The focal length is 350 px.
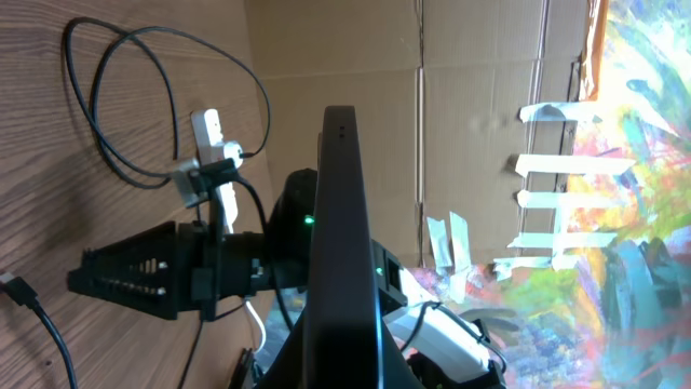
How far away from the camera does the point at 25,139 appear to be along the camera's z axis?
0.28 metres

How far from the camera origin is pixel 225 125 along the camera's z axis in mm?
699

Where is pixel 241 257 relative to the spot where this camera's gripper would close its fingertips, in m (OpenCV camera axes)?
(-0.093, 0.022, 0.220)

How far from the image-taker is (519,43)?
0.88 meters

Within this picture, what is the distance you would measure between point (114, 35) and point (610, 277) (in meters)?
1.39

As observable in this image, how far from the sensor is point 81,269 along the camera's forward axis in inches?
10.33

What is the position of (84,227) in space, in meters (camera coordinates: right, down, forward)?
(-0.254, 0.031, 0.337)

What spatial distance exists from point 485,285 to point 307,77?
2.780 ft

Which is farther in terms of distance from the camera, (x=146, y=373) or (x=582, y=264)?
(x=582, y=264)

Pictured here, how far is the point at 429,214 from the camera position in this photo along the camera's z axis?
1049mm

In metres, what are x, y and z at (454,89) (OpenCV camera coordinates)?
(0.283, -0.278, 0.921)

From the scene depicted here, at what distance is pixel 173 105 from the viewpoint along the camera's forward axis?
1.680 feet

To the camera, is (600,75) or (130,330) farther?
(600,75)

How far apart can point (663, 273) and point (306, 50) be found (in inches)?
50.51

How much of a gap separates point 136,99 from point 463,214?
2.896ft

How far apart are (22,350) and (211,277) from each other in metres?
0.15

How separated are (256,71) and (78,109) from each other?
640 millimetres

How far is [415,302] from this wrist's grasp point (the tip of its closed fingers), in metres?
0.31

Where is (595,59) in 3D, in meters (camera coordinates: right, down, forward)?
(0.630, -0.342, 0.878)

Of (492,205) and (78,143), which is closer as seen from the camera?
(78,143)

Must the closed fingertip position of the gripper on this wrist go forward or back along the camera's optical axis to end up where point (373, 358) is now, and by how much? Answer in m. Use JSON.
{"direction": "back", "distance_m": 0.033}

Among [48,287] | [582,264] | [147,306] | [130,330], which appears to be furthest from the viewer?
[582,264]

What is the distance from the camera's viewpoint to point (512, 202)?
3.364 ft

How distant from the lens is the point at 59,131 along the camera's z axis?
1.036 feet

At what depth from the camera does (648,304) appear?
3.726 feet

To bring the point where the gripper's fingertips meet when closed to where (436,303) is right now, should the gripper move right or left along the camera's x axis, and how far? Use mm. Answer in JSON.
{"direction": "right", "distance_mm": 109}

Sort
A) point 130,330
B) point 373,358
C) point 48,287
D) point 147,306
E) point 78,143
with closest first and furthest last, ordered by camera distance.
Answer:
point 373,358 < point 147,306 < point 48,287 < point 78,143 < point 130,330
